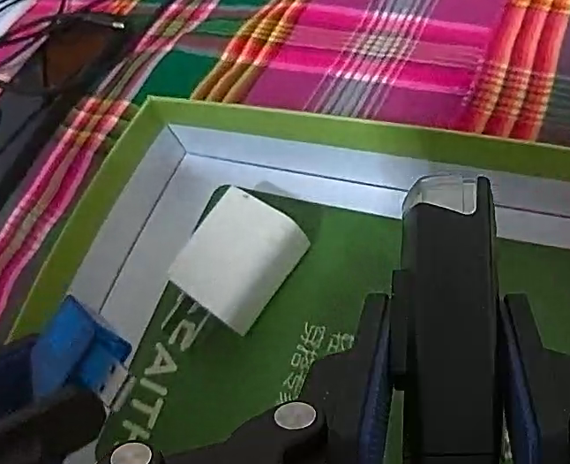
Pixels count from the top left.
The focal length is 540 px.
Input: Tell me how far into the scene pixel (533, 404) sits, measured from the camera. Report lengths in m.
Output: 0.078
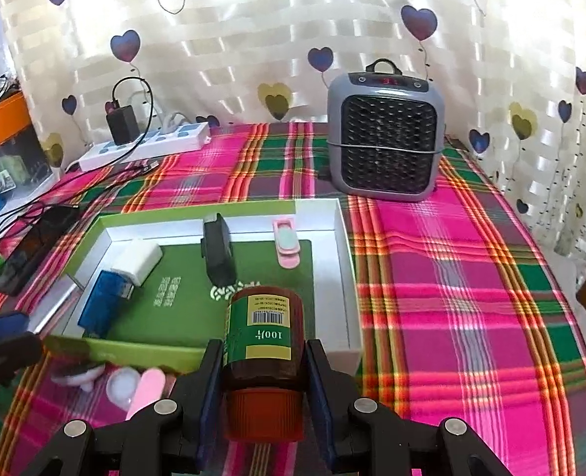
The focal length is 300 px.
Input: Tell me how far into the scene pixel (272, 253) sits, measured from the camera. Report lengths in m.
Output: 0.260
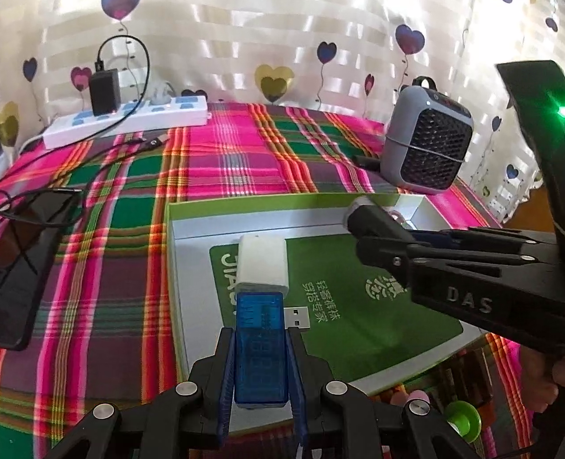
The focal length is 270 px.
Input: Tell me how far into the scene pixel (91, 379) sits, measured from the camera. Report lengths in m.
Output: 0.109
